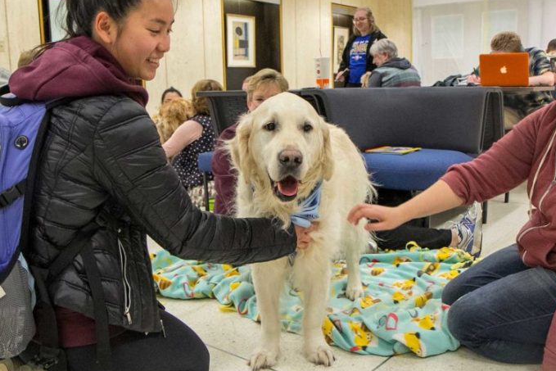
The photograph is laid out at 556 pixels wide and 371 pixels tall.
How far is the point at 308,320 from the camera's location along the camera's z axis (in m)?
1.94

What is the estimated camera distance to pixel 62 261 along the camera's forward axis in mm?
1338

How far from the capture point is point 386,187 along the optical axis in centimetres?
342

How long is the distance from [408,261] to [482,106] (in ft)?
4.52

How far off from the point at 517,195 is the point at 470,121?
5.19ft

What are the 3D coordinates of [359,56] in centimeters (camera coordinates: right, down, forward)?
(105, -166, 698)

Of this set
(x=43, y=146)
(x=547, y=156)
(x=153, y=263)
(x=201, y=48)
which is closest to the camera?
(x=43, y=146)

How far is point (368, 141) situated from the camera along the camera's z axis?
3899mm

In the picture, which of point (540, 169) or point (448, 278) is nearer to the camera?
point (540, 169)

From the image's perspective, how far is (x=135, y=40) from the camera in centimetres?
142

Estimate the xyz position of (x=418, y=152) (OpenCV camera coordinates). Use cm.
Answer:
(92, -21, 357)

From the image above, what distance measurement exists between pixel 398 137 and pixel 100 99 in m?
2.92

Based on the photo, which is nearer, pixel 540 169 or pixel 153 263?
pixel 540 169

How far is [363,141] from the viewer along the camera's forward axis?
3885 mm

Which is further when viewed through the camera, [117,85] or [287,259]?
[287,259]

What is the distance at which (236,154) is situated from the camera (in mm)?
1944

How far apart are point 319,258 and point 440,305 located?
0.62m

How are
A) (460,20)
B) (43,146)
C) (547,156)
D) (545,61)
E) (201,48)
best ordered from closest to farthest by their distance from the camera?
(43,146)
(547,156)
(545,61)
(201,48)
(460,20)

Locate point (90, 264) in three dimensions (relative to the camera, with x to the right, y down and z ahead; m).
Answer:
(-0.46, 0.19, 1.35)

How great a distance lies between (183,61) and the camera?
836 centimetres

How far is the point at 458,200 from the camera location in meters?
1.90

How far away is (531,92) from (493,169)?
3073 millimetres

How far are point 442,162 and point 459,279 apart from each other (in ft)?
4.26
